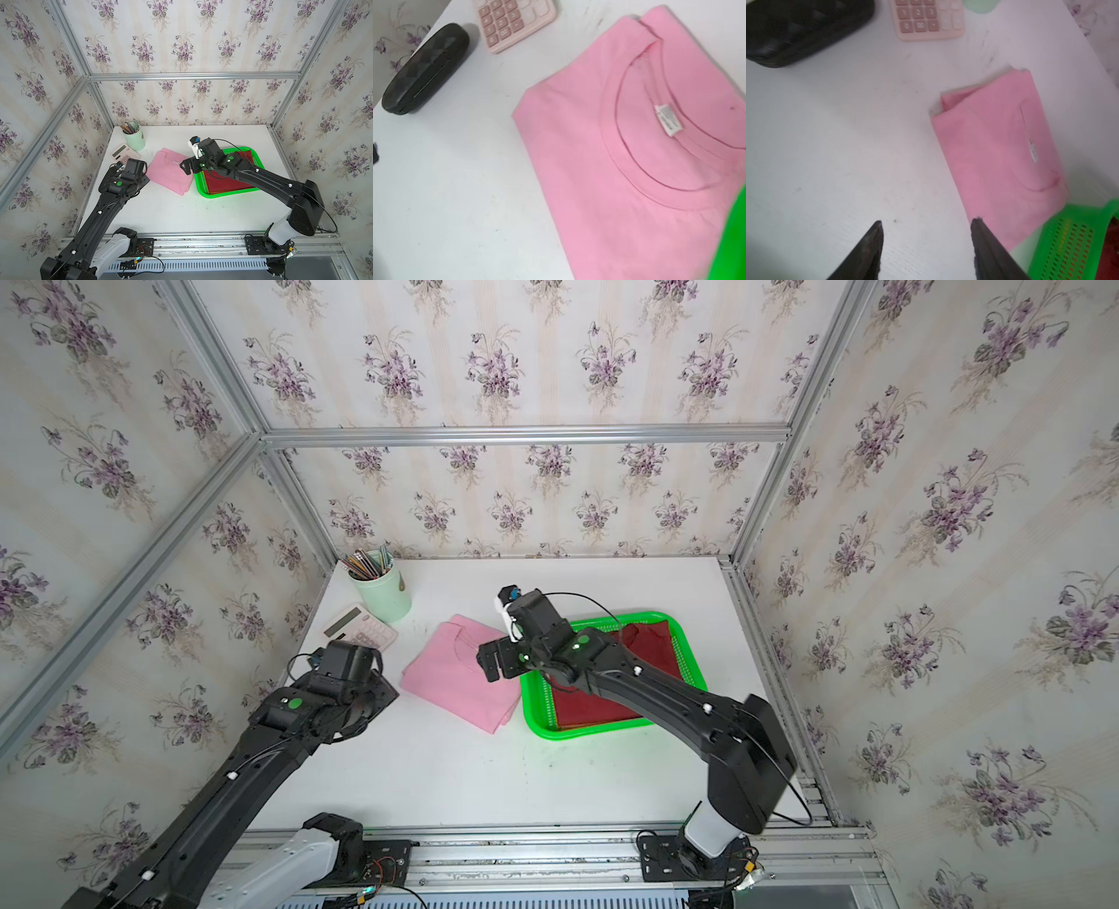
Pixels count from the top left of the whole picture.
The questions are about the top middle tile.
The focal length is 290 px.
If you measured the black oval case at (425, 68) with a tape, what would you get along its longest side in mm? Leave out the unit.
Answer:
158
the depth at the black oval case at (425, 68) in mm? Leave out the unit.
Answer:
413
